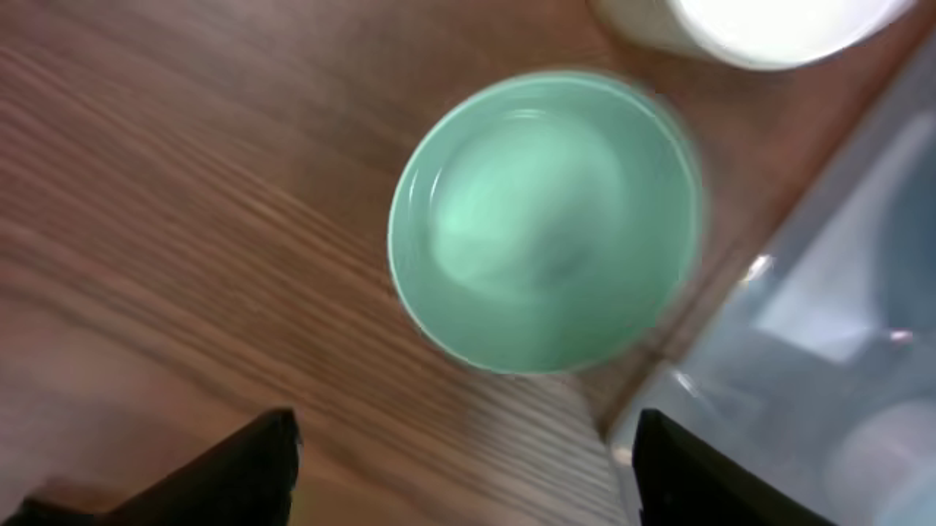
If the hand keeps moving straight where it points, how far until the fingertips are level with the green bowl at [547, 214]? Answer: Looking down the gripper's axis, the fingertips are behind the green bowl by 5.4 in.
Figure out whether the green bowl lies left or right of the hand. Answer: With respect to the fingers, the green bowl is located on the right.
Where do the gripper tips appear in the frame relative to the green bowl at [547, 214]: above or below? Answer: The gripper tips appear below the green bowl at [547, 214] in the frame.
